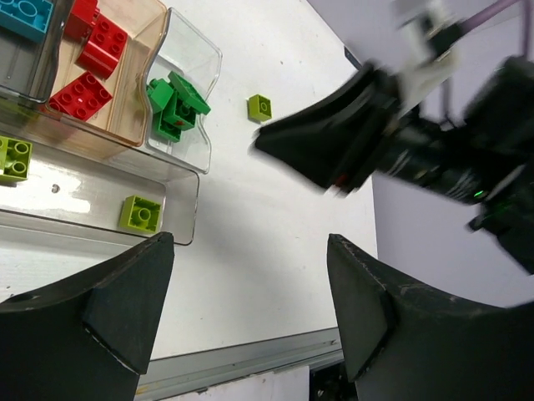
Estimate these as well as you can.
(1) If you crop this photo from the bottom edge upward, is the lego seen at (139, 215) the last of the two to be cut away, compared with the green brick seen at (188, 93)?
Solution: No
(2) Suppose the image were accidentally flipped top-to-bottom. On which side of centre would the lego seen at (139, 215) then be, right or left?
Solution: Left
